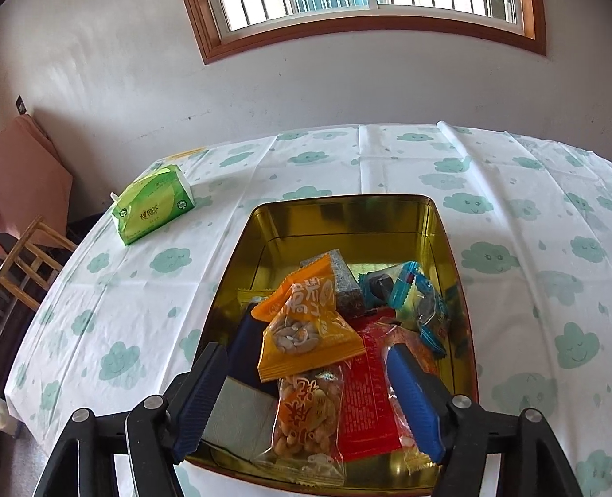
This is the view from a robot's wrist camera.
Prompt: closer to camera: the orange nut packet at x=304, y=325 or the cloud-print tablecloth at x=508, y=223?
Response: The orange nut packet

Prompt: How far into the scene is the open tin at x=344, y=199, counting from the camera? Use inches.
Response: 10.0 in

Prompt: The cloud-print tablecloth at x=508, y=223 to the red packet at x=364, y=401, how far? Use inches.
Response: 10.1 in

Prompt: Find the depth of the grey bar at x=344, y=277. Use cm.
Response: 20.7 cm

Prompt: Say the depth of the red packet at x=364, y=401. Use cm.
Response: 14.7 cm

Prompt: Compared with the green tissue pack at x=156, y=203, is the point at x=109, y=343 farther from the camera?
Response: No

